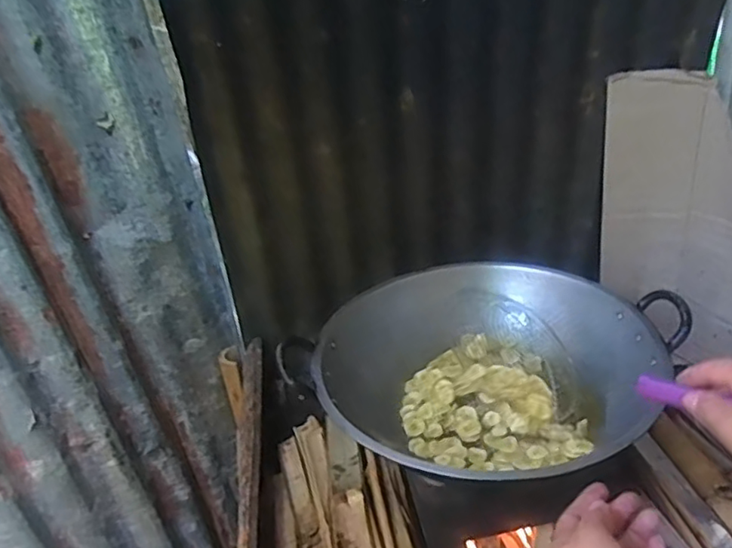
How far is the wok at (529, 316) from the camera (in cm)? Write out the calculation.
Opposite edges: (275, 360), (673, 362)
Real size ≈ 49.8 cm
Size in pixels = √((673 - 275)² + (362 - 360)²) = 398 px
Focal length ≈ 610 px
Depth = focal length · real size / size in pixels = 610 · 49.8 / 398 = 76.3 cm
